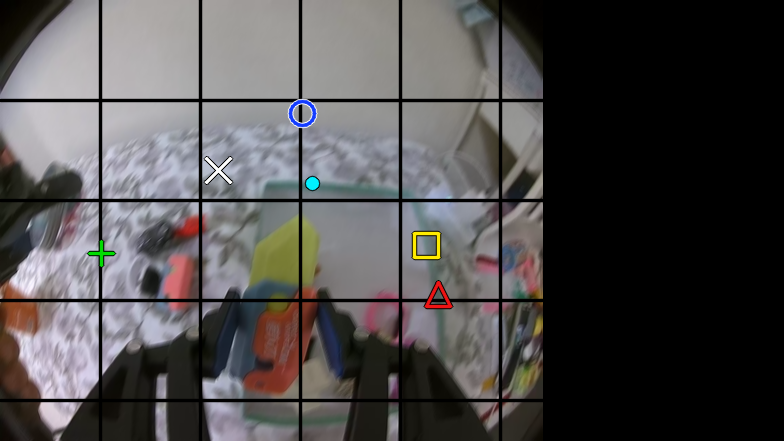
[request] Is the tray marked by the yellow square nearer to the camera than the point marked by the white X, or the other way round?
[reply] tray marked by the yellow square
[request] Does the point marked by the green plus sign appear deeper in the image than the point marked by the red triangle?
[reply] Yes.
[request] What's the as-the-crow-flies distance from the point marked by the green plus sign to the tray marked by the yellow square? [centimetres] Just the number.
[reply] 51.7
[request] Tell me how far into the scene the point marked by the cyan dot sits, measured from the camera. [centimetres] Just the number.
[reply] 28.1
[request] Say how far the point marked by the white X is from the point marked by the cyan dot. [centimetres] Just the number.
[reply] 16.6
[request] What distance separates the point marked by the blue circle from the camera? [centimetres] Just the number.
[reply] 38.8
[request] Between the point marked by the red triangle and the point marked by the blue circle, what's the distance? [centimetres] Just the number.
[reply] 41.6
